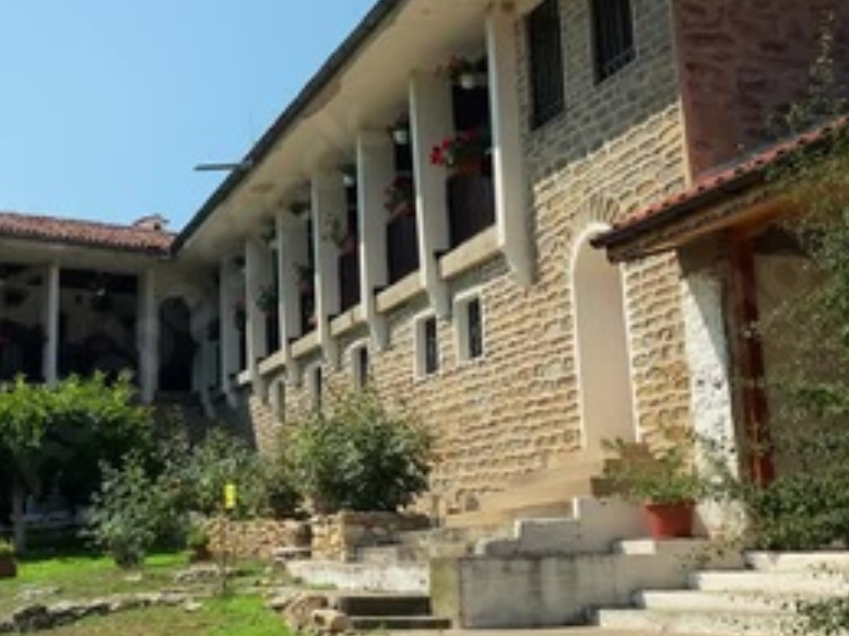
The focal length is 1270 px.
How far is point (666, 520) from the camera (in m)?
8.641
